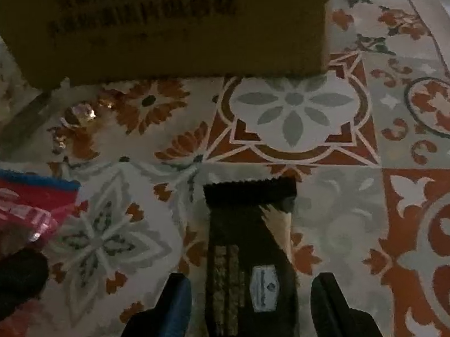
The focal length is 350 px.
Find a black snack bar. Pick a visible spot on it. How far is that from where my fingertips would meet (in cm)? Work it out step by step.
Where the fingertips would meet: pixel (254, 284), depth ≈ 12.9 cm
Black snack bar: pixel (252, 279), depth ≈ 13.1 cm
Ahead = object depth - fingertip depth = 13.1 - 12.9 = 0.2 cm
Right of the fingertips ≈ -0.1 cm
Down from the fingertips ≈ -0.1 cm
Total distance = sqrt(ahead^2 + right^2 + down^2) = sqrt(0.2^2 + (-0.1)^2 + (-0.1)^2) = 0.2 cm
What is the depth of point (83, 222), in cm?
16.5
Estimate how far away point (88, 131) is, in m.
0.203
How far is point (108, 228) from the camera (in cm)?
16.2
